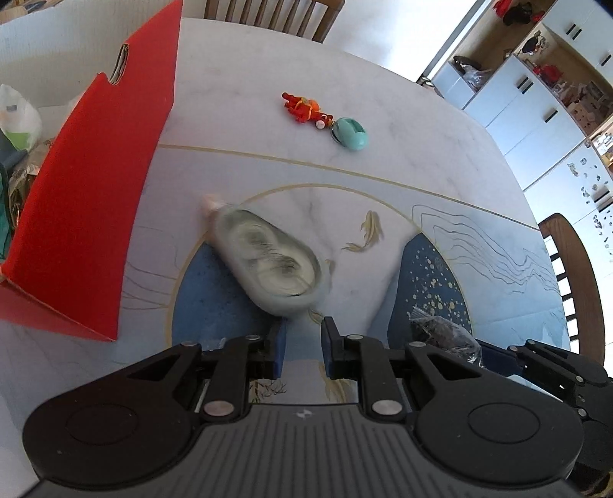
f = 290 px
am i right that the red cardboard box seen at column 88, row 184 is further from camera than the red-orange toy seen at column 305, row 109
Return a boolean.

false

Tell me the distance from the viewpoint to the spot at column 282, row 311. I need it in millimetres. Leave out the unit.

154

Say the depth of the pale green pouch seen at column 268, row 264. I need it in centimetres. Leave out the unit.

16.0

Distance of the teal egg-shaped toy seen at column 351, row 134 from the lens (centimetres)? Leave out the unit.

25.2

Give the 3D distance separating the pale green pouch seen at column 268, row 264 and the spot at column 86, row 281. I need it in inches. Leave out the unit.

3.8

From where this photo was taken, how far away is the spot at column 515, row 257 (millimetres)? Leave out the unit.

316

